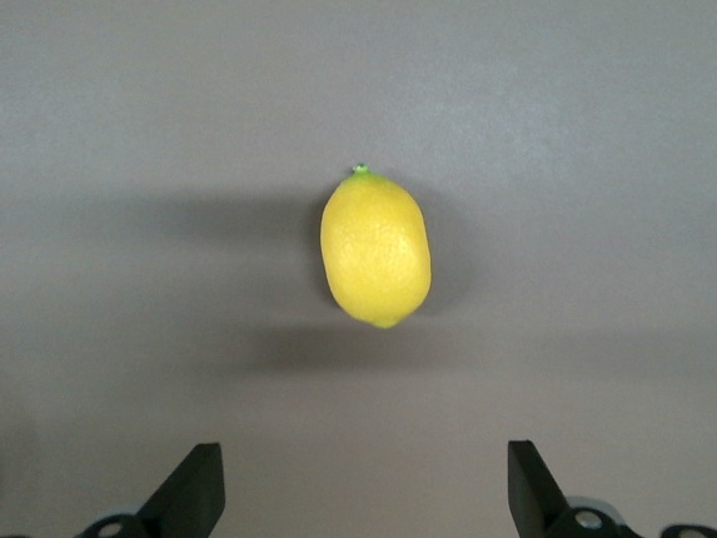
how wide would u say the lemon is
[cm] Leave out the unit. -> 5.7
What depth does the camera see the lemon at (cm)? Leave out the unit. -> 25.3
